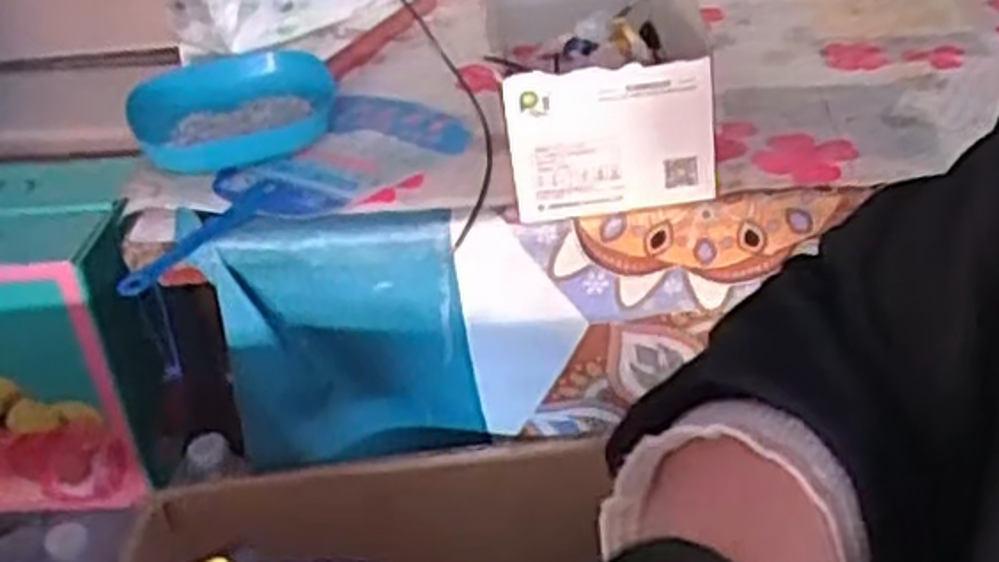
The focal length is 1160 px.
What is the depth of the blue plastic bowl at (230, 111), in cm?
81.8
